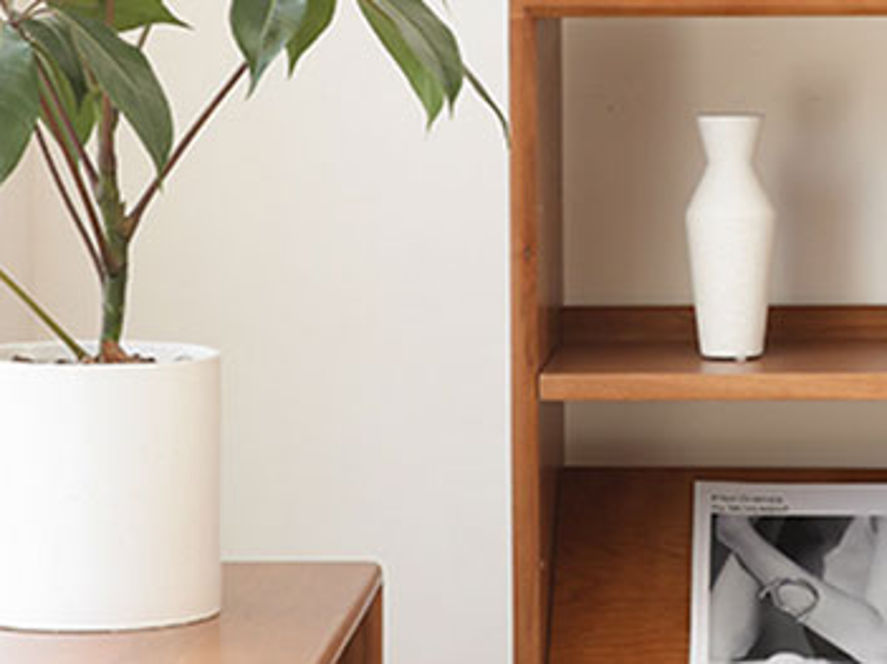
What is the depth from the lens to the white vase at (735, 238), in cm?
250.4
